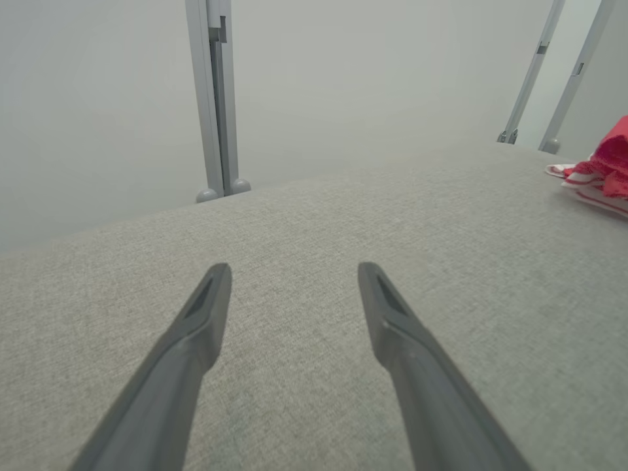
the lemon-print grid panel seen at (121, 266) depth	Not in view
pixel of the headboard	Not in frame
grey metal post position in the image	(216, 99)
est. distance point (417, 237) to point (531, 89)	46 in
